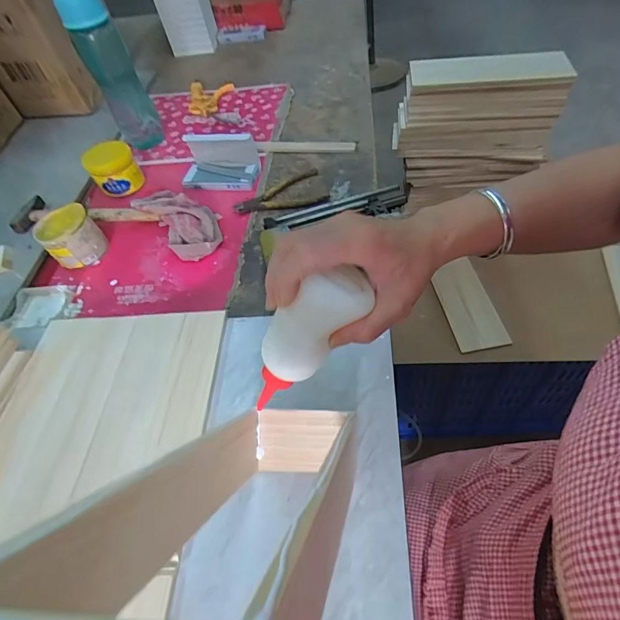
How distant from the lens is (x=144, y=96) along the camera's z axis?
0.85 meters

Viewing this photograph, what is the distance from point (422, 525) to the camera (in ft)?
1.27

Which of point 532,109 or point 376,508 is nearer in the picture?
point 376,508

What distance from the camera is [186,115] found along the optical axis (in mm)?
919

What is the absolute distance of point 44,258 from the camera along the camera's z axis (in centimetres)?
65.6

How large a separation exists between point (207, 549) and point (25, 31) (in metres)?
1.06

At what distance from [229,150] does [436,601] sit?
2.432ft

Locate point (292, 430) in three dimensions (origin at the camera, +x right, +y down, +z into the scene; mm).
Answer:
(-16, 113, 357)

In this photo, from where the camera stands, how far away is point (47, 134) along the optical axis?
939 millimetres

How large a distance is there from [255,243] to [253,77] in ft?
2.14

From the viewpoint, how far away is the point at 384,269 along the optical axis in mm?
272

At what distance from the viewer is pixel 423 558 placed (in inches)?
14.37

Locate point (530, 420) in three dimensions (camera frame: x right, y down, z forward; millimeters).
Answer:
(571, 287, 936)

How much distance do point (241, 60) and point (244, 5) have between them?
0.26 metres

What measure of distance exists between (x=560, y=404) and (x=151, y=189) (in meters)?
1.01

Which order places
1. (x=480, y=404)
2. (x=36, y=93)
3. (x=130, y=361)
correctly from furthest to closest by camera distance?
(x=36, y=93) > (x=480, y=404) > (x=130, y=361)

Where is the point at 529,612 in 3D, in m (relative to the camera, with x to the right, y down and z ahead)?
(0.160, 0.220, 0.253)

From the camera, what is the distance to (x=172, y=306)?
21.91 inches

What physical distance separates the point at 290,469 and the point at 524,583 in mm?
210

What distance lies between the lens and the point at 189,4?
1106 mm

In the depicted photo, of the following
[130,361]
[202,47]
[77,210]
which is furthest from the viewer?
[202,47]

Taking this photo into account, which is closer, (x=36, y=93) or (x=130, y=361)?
(x=130, y=361)

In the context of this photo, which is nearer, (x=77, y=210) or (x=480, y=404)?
(x=77, y=210)
